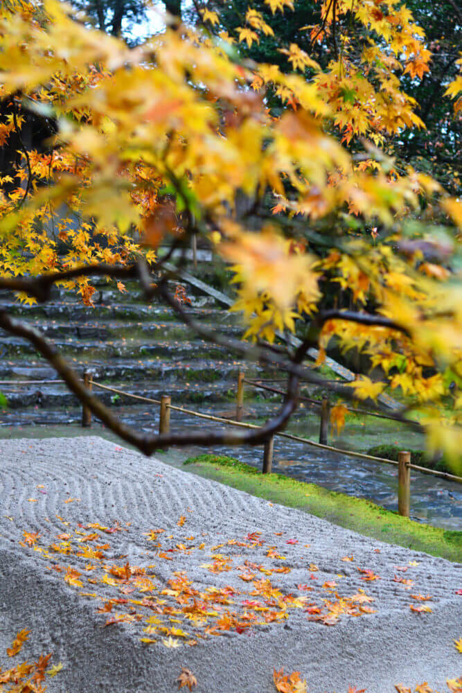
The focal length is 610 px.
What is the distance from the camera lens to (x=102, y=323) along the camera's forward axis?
13.5 m

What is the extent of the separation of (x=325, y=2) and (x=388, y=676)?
428 cm

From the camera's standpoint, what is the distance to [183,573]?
13.2 feet

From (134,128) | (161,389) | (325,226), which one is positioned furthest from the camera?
(161,389)

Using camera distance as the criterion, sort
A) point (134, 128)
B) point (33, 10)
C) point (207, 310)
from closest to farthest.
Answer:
1. point (134, 128)
2. point (33, 10)
3. point (207, 310)

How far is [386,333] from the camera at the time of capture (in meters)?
1.68

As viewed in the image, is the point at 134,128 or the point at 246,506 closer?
the point at 134,128

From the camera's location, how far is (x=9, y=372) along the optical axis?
35.2 ft

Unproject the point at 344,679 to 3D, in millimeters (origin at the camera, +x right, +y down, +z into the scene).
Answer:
(590, 1729, 3189)

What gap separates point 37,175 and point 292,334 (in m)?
8.60

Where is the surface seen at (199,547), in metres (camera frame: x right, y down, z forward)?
(-0.24, 1.49, 4.55)

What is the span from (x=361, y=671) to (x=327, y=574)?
88 centimetres

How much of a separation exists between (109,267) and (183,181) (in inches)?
11.9

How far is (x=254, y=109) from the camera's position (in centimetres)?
128

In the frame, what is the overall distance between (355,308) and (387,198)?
100cm

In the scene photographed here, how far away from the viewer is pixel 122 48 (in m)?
1.25

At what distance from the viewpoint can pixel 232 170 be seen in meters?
1.08

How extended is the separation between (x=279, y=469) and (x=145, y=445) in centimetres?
611

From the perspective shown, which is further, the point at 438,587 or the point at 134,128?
the point at 438,587

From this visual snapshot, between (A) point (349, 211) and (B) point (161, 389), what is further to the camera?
(B) point (161, 389)

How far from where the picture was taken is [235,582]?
3.97 metres

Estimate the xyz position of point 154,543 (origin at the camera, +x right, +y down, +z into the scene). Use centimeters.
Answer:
(-57, 147, 459)

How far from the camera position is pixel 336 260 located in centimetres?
172
